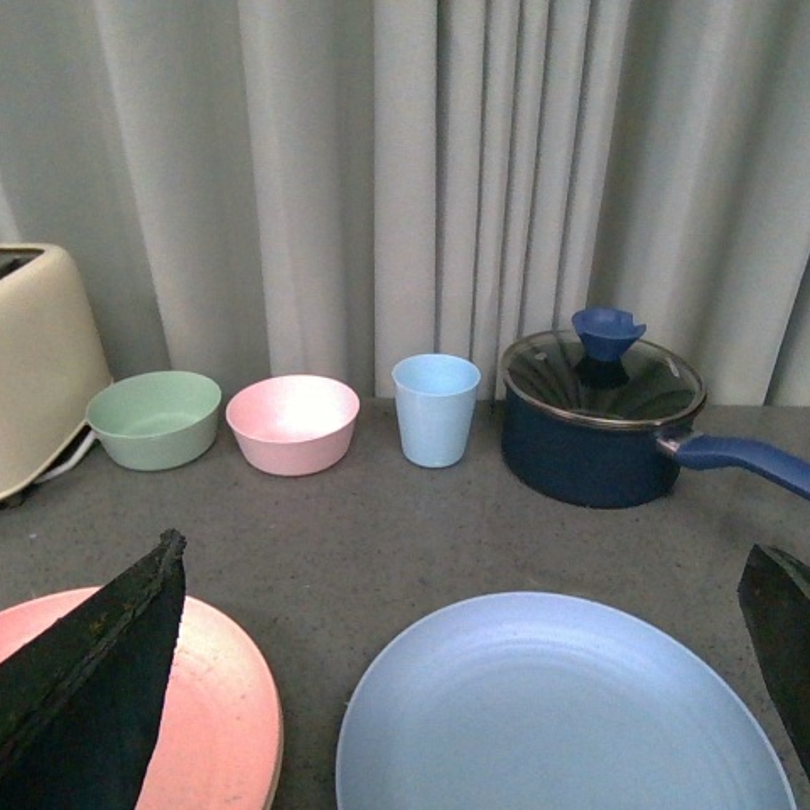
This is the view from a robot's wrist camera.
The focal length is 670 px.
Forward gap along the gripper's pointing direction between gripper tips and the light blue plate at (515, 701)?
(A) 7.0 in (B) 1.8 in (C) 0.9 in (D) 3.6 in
(A) 7.0 in
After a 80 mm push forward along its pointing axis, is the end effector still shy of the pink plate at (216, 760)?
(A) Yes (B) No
(A) Yes
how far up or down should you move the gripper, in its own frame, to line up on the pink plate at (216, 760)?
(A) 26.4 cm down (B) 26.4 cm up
(A) 26.4 cm down
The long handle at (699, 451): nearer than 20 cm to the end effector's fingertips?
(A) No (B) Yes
(A) No
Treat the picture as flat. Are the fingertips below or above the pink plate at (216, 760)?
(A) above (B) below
(A) above
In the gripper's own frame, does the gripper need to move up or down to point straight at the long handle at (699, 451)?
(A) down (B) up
(A) down
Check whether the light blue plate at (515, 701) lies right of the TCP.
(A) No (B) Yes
(B) Yes
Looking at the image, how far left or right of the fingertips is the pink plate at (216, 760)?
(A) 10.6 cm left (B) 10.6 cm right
(A) 10.6 cm left
